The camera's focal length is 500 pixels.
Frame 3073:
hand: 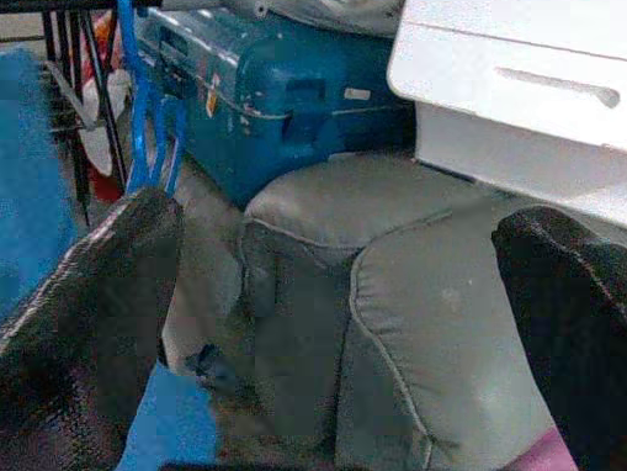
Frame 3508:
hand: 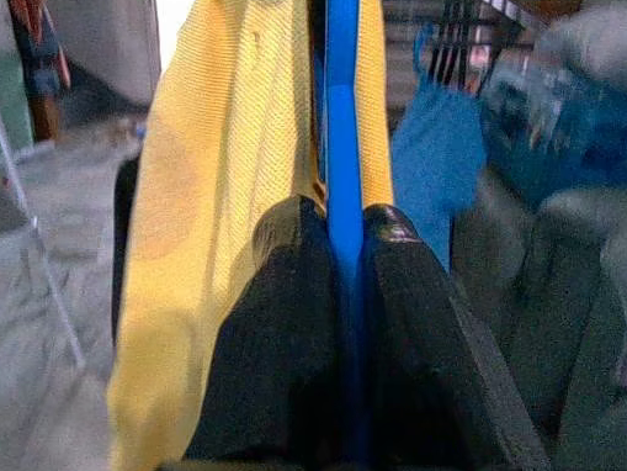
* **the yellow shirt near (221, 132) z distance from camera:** 14.1 cm.
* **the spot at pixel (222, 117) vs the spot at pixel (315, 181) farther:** The spot at pixel (222, 117).
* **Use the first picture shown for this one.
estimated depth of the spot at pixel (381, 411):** 48.5 cm.
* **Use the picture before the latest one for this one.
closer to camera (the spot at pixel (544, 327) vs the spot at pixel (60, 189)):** The spot at pixel (544, 327).
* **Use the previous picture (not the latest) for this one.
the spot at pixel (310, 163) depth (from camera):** 69.5 cm.
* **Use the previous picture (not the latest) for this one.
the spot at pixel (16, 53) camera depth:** 32.4 cm.
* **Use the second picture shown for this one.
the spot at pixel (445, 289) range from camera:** 7.2 cm.
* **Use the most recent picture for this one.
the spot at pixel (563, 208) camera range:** 92.0 cm.
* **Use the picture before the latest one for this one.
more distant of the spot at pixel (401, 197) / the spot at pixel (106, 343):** The spot at pixel (401, 197).
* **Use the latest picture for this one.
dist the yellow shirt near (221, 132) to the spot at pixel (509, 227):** 103.4 cm.
